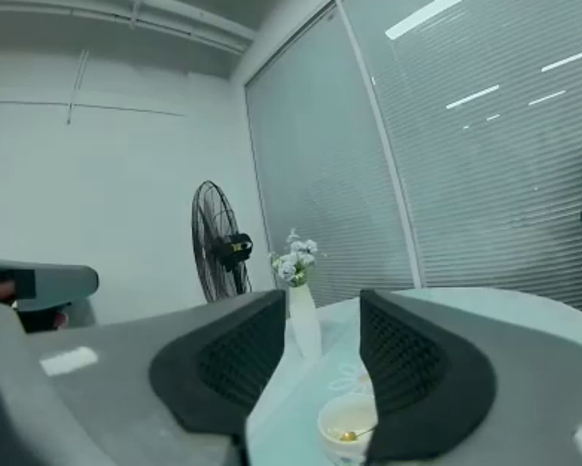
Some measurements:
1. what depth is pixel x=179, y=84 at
About 157 cm
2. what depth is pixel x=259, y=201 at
About 171 cm
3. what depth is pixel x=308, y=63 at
About 110 cm
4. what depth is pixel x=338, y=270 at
About 124 cm
